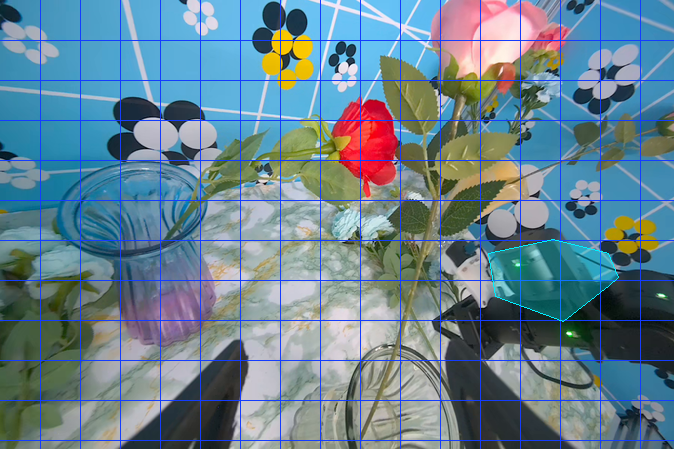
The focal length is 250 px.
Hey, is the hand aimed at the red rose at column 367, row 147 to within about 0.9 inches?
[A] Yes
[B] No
B
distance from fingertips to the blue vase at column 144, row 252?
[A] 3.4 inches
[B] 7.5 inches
B
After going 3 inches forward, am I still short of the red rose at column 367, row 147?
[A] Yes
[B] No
A
